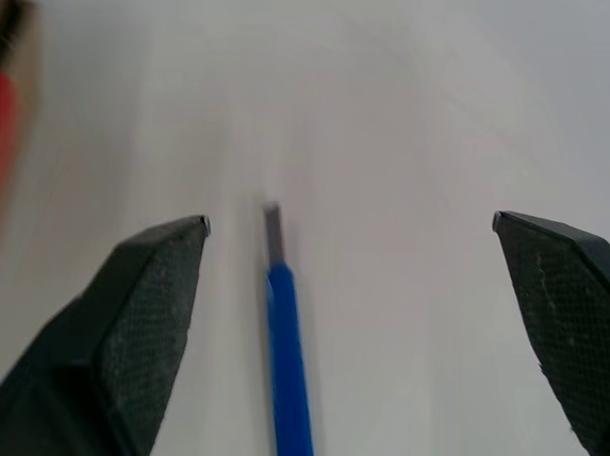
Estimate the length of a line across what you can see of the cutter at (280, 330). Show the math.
Real size ≈ 1.2 cm
Edge pixels: (269, 332), (298, 328)
Size in pixels = √((298 − 269)² + (332 − 328)²) = 29 px
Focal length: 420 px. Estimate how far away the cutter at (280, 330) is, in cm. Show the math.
Distance from the camera = focal length × real size ÷ size in pixels = 420 × 1.2 ÷ 29 = 17.4 cm
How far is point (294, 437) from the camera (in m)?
0.153
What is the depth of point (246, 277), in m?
0.181
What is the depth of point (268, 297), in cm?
17.9
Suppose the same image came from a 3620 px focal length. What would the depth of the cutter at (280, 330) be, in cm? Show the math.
Distance from the camera = focal length × real size ÷ size in pixels = 3620 × 1.2 ÷ 29 = 149.8 cm
